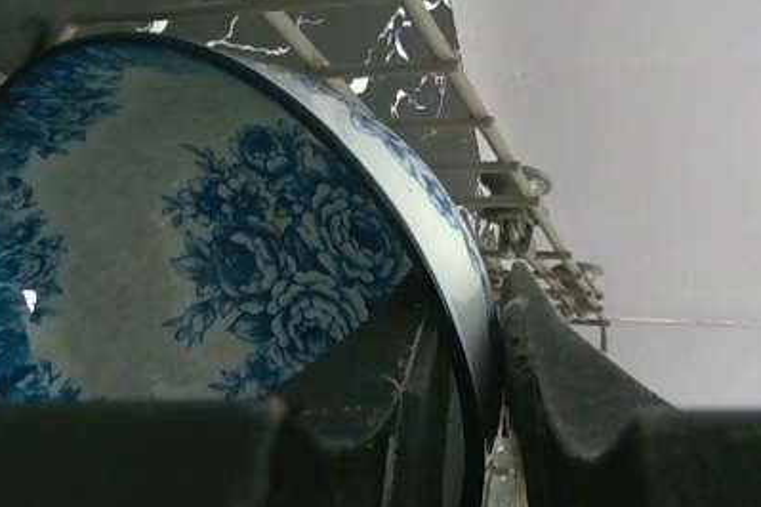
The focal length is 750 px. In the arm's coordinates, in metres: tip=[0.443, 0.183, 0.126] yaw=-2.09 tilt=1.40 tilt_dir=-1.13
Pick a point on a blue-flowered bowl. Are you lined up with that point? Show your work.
Blue-flowered bowl: at (212, 227)
Where the gripper would land if lowered straight down: (48, 268)
Error right in the picture ≈ -0.012 m, ignoring height (the point only appears right of the landing spot because of the viewpoint)
Error up in the picture ≈ 0.011 m
Picture right, in the arm's axes = (cos(yaw), sin(yaw)) = (cos(-2.09), sin(-2.09)) = (-0.496, -0.868)
Picture up, in the arm's axes = (-sin(yaw), cos(yaw)) = (0.868, -0.496)
Move = error right · picture right + error up · picture up = -0.012 · (-0.496, -0.868) + 0.011 · (0.868, -0.496) = (0.015, 0.005) m
Goal = tip + move = (0.443, 0.183) + (0.015, 0.005) = (0.458, 0.188) m
Length of the move = √(0.015² + 0.005²) = 0.016 m
Lined up (within 0.02 m)? 0.016 < 0.02, so yes
